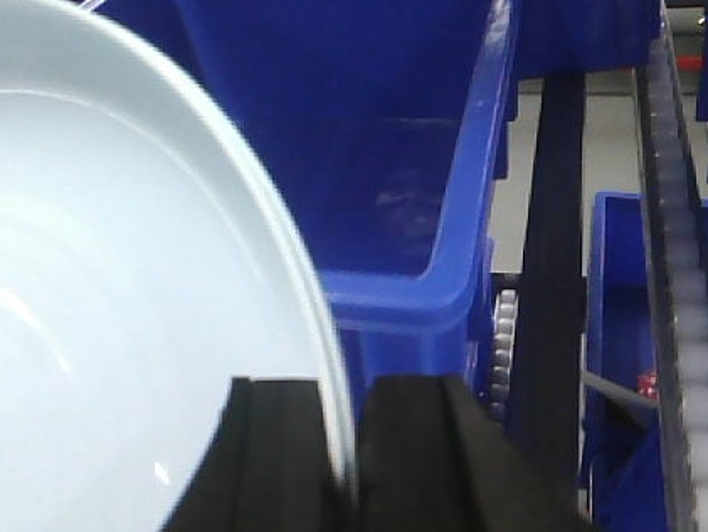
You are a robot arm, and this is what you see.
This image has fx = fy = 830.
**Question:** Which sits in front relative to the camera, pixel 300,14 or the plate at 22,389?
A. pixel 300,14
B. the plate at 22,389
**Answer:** B

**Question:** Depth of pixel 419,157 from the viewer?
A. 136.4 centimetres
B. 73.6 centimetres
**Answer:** B

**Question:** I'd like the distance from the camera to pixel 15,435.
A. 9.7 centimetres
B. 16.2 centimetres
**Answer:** B

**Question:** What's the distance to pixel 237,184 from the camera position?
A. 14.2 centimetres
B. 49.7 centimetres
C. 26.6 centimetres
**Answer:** A

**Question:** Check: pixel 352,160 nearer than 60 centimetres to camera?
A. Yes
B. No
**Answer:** B

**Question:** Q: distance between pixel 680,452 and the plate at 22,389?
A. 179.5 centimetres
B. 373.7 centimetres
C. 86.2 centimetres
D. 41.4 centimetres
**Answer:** D

